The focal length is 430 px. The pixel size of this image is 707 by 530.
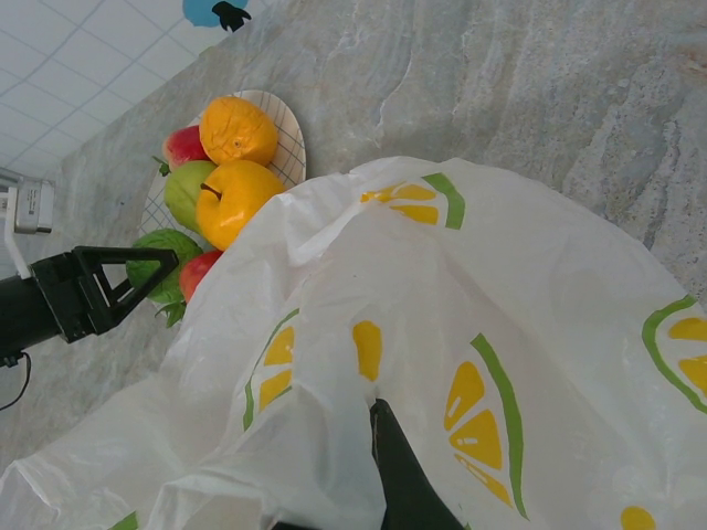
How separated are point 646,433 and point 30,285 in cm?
40.3

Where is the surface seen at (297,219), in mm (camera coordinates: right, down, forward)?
(-35, -28, 257)

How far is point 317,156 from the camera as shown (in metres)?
0.40

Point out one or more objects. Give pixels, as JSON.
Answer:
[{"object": "plastic bag", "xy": [464, 287]}]

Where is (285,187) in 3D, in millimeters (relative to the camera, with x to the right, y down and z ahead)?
(-67, -73, 401)

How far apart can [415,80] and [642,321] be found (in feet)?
0.83

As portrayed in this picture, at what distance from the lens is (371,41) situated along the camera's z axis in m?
0.39

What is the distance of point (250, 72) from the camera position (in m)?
0.49

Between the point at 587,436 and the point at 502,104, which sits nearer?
the point at 587,436

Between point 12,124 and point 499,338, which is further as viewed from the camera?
point 12,124

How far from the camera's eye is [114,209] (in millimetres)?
591

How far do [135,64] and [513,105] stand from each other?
53.3 cm

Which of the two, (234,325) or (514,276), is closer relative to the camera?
(514,276)

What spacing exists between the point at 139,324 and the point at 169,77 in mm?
361

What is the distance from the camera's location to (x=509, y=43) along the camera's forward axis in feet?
1.04

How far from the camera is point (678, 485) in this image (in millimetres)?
175

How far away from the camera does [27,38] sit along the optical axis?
53.8cm

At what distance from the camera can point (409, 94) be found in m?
0.36
